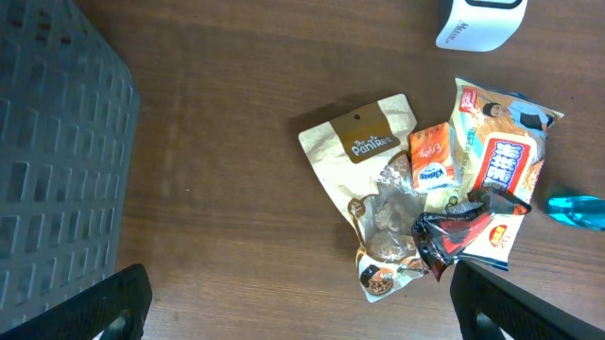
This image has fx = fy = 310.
From the spot where the gripper fingertips meet, where is the bottle? I want three numbers in cm, along the camera axes x right, y down, z forward.
=> 33.5, 1.5, 27.2
